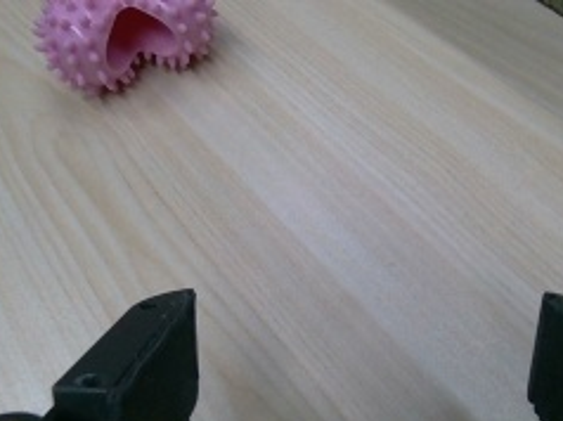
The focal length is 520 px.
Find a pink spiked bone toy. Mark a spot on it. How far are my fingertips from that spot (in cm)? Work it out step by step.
Where the fingertips would meet: pixel (354, 313), depth ≈ 11.2 cm
Pink spiked bone toy: pixel (95, 34), depth ≈ 15.7 cm
Forward = object depth - fingertip depth = 15.7 - 11.2 = 4.5 cm
Right of the fingertips ≈ -7.6 cm
Down from the fingertips ≈ -8.3 cm
Straight-line distance = sqrt(forward^2 + right^2 + down^2) = sqrt(4.5^2 + (-7.6)^2 + (-8.3)^2) = 12.1 cm
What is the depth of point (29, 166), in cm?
16.7
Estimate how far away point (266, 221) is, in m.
0.154
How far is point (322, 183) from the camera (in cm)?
15.9
